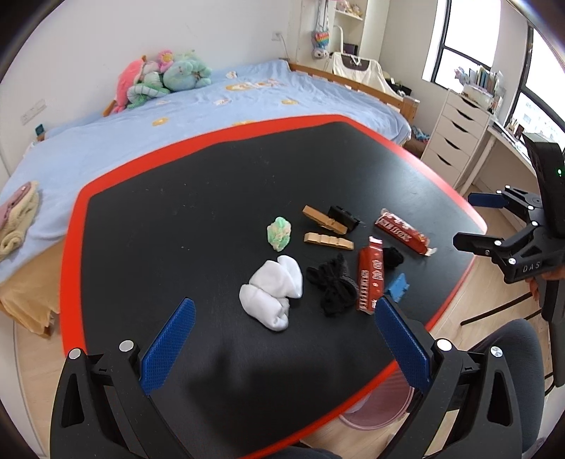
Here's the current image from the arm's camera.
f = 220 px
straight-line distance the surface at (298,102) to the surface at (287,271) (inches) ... 33.7
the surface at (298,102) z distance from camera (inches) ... 31.2
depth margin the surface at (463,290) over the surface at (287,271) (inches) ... 21.6
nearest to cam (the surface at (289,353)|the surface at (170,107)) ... surface at (289,353)
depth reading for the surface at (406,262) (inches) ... 9.7
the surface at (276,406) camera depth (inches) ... 5.8
